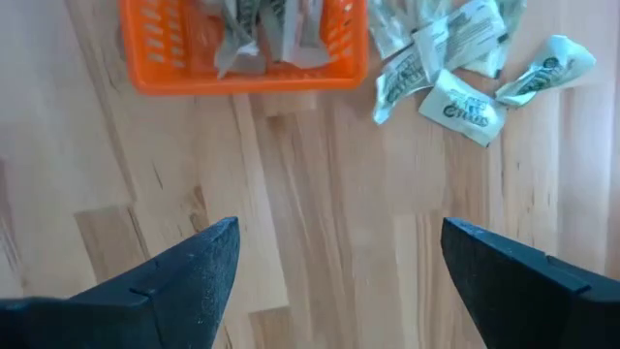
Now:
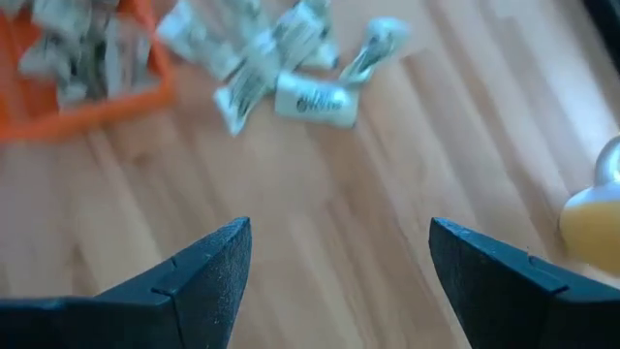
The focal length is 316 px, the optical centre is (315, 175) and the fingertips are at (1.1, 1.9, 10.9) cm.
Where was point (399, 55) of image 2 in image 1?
[566, 85]
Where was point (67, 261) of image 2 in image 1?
[187, 197]
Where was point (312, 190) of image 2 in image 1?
[425, 195]
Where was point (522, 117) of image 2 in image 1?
out of view
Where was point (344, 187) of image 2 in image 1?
[453, 201]
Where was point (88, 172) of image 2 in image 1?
[224, 123]
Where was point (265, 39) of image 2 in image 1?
[441, 26]
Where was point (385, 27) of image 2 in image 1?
[568, 53]
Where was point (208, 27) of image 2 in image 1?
out of view
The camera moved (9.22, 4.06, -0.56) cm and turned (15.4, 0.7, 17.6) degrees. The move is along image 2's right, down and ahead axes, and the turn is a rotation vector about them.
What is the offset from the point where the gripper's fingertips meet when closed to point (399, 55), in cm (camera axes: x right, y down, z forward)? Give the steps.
Same point in image 1: (566, 85)
Lens distortion: small
Without the rotation = (566, 85) rotated by (-15.4, -0.7, -17.6) degrees = (520, 106)
Shift in x = 520 - 399 = 121 px
Pixels from centre = 520 - 315 = 205 px
Depth = (focal length · move right - pixels from centre · move ahead) / shift = (316 · 9.22 - 205 · (-0.56)) / 121 = (2913.52 - (-114.8)) / 121 = 3028.32 / 121 = 25.0 cm
Right of the camera ≈ 6.8 cm
Down from the camera ≈ -9.6 cm
From the fingertips = (right, down, depth) - fingertips = (6.8, -9.6, 25.0) - (1.1, 1.9, 10.9) = (5.7, -11.5, 14.1) cm
Between the fingers? no
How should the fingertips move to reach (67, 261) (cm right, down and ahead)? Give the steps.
Same point in image 1: (187, 197)
Lens distortion: small
Without the rotation = (187, 197) rotated by (-15.4, -0.7, -17.6) degrees = (200, 328)
Shift in x = 200 - 67 = 133 px
Pixels from centre = 200 - 315 = -115 px
Depth = (focal length · move right - pixels from centre · move ahead) / shift = (316 · 9.22 - (-115) · (-0.56)) / 133 = (2913.52 - 64.4) / 133 = 2849.12 / 133 = 21.4 cm
Right of the camera ≈ -17.1 cm
Down from the camera ≈ 5.9 cm
From the fingertips = (right, down, depth) - fingertips = (-17.1, 5.9, 21.4) - (1.1, 1.9, 10.9) = (-18.2, 4.0, 10.5) cm
Between the fingers? no
